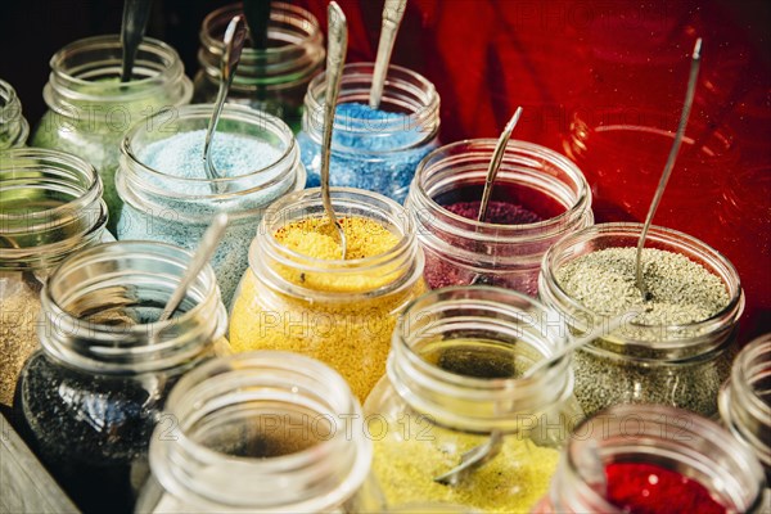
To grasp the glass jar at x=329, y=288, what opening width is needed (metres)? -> 0.097
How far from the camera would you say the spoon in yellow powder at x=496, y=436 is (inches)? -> 23.7
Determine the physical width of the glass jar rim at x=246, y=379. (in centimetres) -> 8.8
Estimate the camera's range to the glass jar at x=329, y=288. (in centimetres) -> 66.2
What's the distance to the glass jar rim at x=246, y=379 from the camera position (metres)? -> 0.618
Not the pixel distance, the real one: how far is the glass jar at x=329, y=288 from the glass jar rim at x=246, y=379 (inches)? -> 2.7
